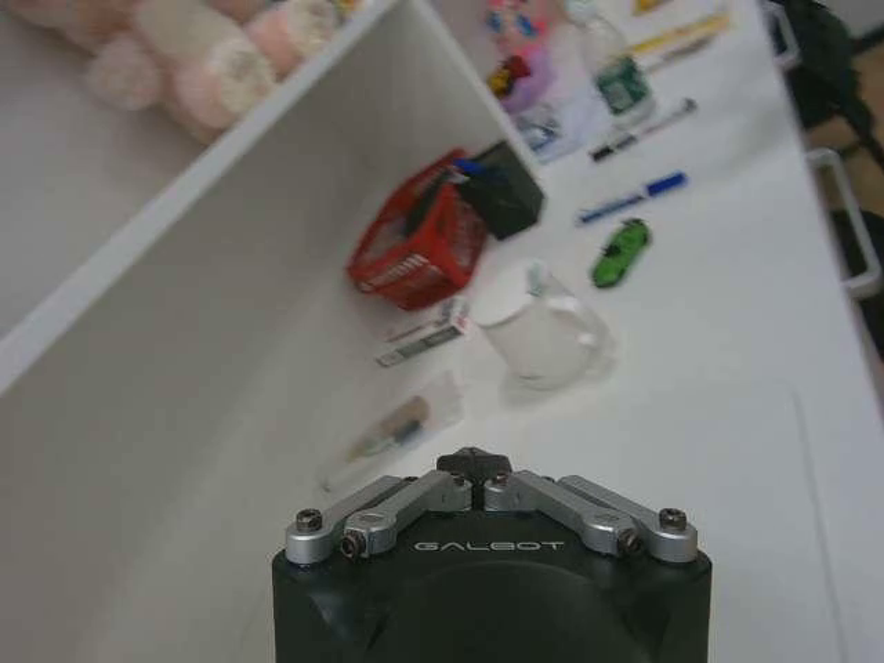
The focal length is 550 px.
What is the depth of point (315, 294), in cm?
77.2
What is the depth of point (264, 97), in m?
0.537
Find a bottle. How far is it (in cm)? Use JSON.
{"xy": [609, 61], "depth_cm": 72.6}
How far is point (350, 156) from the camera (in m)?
0.911
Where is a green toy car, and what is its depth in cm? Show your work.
Pixel: (630, 241)
Endpoints: (597, 284), (643, 222)
Span in pixels = sqrt((643 - 597)**2 + (284 - 222)**2) = 77 px
True span ~ 8.2 cm
Depth = focal length * true span / span in pixels = 550 * 8.2 / 77 = 58.6 cm
